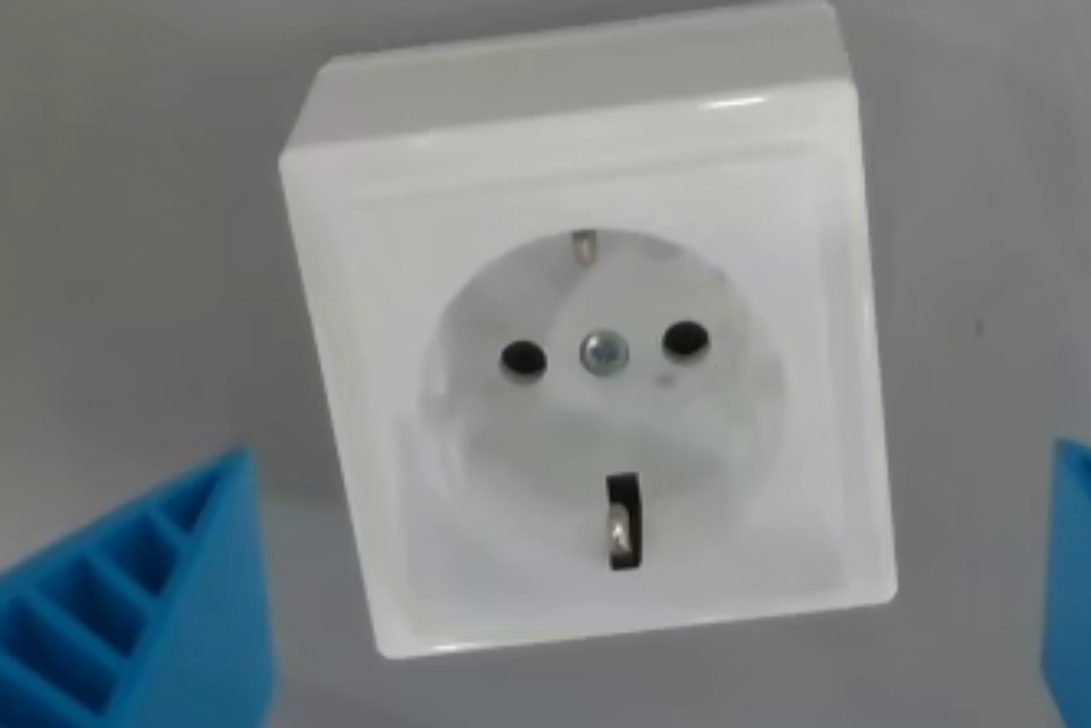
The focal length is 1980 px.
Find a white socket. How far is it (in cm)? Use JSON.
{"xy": [584, 257], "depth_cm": 21.8}
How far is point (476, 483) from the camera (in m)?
0.221
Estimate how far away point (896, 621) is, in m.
0.279
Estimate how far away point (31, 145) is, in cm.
25.2
